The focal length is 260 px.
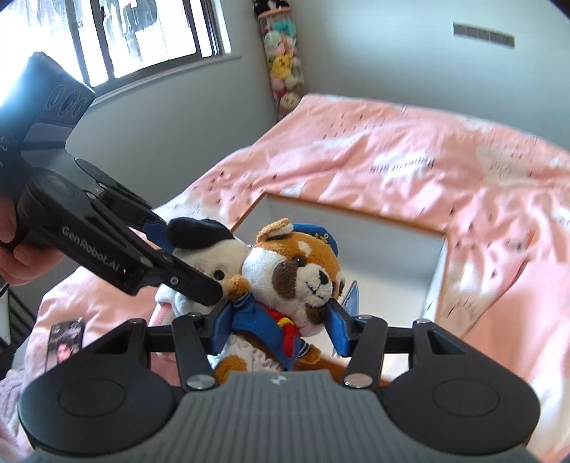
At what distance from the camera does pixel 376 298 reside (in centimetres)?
38.4

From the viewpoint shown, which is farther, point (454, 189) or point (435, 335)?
point (454, 189)

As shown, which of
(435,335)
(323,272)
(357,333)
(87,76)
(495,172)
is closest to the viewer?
(435,335)

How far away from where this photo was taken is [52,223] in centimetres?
8.4

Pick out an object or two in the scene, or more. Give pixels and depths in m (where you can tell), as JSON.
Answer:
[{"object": "blue sailor cap", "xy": [321, 234]}, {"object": "photo card", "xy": [64, 343], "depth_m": 0.251}]

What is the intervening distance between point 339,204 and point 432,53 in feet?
5.587

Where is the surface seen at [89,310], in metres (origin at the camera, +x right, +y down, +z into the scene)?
(-0.273, 0.109, 0.290)

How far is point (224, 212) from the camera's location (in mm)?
590

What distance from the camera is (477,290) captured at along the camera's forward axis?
1.112 feet

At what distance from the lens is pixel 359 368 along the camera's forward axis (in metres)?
0.061

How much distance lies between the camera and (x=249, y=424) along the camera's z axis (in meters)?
0.040

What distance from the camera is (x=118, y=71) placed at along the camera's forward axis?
110.2 centimetres

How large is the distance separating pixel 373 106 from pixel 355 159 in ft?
1.497

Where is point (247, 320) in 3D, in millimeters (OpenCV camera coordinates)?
(-18, 43, 123)

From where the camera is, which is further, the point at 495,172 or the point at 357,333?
the point at 495,172

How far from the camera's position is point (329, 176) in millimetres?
652

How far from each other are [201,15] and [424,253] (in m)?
2.071

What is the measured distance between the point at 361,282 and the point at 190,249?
303 mm
